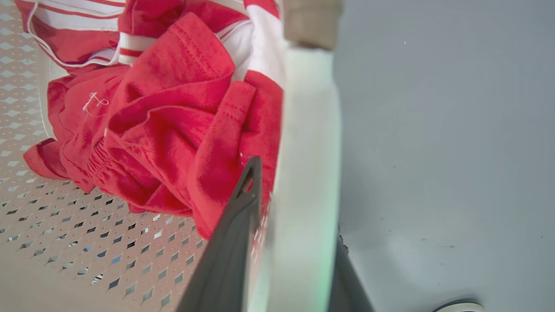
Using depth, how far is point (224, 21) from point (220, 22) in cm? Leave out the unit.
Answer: 0.3
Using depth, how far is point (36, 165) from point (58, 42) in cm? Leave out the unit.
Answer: 12.7
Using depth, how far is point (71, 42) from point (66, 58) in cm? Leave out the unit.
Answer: 1.5
